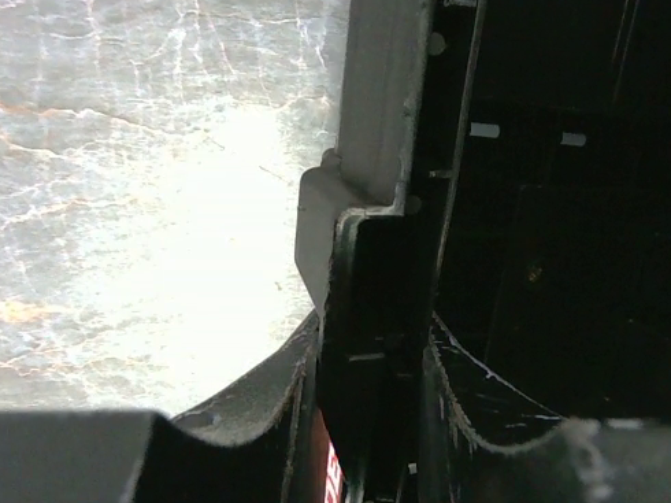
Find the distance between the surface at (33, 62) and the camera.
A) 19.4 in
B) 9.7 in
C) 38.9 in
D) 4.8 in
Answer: B)
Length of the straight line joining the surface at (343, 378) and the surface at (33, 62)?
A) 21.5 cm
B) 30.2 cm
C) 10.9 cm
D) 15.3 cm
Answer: A)
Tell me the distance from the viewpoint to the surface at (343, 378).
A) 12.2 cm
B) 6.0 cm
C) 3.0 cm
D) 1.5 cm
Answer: A)
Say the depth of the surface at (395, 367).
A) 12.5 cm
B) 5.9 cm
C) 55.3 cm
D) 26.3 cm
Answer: A)
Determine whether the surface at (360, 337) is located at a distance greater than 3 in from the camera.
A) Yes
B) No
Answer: A)
